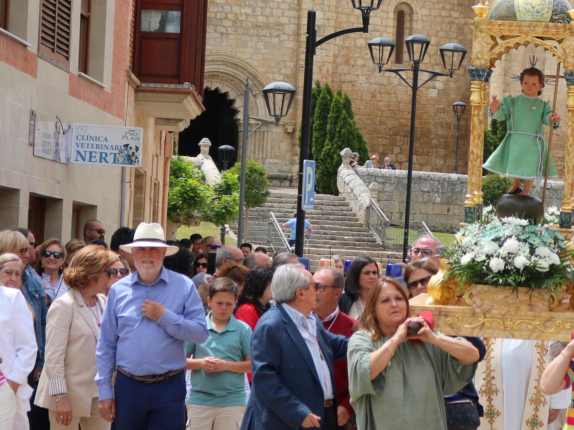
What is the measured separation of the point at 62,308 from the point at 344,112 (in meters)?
47.0

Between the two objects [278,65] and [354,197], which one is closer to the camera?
[354,197]

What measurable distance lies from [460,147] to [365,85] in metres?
4.76

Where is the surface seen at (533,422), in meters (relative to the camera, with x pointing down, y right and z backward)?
(1.41, 1.66, -9.88)

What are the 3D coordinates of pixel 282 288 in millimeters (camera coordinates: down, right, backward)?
(433, -26, -8694)

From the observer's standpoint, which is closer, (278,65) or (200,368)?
(200,368)

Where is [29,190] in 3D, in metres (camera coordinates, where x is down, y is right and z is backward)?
(-0.29, -3.08, -18.01)

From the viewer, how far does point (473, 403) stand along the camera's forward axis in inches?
367

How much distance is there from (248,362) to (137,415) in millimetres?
1521

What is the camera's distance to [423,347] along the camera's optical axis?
26.1ft

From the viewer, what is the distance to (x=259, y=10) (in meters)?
58.6

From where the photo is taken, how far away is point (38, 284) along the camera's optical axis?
40.0ft

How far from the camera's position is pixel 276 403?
842 centimetres

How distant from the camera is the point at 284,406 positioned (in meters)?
8.39

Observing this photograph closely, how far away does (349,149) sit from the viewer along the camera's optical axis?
54308mm

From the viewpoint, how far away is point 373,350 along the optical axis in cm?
795

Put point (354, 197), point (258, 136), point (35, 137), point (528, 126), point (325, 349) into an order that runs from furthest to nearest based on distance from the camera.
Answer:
1. point (258, 136)
2. point (354, 197)
3. point (35, 137)
4. point (528, 126)
5. point (325, 349)

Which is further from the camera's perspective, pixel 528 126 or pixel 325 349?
pixel 528 126

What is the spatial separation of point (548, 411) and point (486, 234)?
63.0 inches

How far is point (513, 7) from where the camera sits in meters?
12.3

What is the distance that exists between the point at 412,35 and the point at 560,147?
7113 mm

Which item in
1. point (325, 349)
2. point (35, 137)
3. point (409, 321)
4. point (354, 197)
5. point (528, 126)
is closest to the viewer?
point (409, 321)

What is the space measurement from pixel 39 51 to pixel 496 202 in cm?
800
